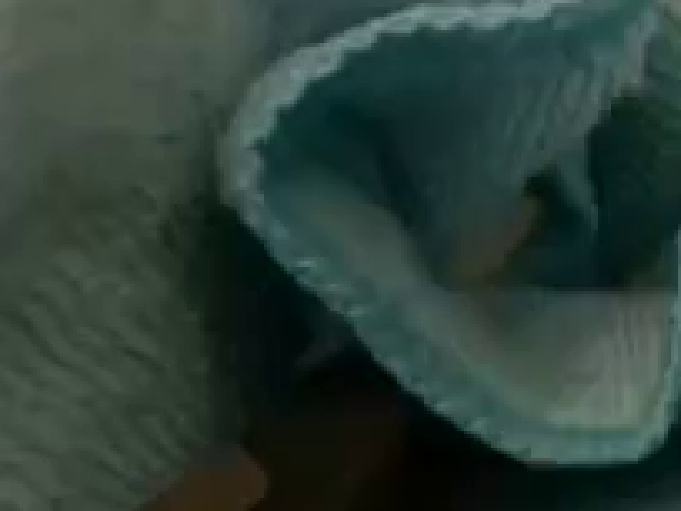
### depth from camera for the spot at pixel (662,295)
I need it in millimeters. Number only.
88

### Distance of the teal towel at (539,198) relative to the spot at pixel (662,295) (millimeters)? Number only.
13

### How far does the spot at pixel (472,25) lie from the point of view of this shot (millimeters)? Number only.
76

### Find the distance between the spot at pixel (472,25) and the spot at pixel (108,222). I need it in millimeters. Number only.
29

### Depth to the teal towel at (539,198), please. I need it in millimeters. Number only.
91

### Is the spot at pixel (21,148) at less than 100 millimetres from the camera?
Yes

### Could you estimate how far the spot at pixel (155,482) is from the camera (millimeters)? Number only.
82

